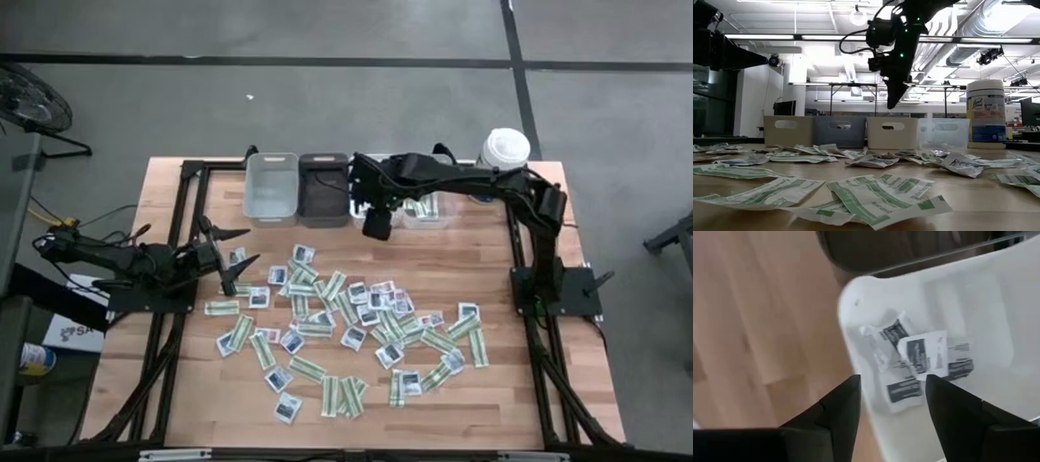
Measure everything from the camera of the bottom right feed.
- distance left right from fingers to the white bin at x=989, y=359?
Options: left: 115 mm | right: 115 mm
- right: 115 mm
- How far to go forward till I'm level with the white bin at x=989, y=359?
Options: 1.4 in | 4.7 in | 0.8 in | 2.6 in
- 4.7 in
